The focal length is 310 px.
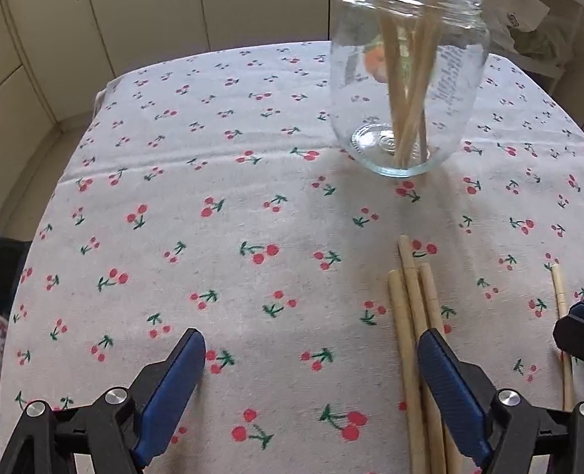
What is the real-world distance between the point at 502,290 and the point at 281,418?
0.403 feet

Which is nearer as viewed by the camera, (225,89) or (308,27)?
(225,89)

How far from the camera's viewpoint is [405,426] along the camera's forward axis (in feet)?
0.332

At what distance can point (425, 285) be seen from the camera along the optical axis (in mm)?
134

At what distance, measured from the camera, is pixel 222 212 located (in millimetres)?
169

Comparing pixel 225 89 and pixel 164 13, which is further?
pixel 164 13

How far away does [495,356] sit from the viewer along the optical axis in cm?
11.3

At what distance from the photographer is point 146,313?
13.5cm

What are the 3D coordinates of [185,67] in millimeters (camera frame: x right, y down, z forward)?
(-116, -183, 288)

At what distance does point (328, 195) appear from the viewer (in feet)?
0.569

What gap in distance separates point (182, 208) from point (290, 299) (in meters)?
0.084

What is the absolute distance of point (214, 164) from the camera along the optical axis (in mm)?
192

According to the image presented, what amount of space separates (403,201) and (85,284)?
0.184m

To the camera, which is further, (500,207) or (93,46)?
(93,46)

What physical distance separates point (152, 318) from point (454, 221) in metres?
0.166

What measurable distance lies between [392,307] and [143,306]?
0.383 feet

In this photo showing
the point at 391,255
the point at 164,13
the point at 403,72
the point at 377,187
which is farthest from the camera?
the point at 164,13

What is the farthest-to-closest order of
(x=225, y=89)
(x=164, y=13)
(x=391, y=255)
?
(x=164, y=13), (x=225, y=89), (x=391, y=255)

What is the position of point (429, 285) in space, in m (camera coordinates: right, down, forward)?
(0.063, 0.022, 0.133)

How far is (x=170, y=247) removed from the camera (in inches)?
6.17

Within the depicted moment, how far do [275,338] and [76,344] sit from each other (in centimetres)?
10.3

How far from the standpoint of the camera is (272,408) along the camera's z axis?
109 mm

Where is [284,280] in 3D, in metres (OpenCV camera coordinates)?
(-0.004, 0.020, 0.144)
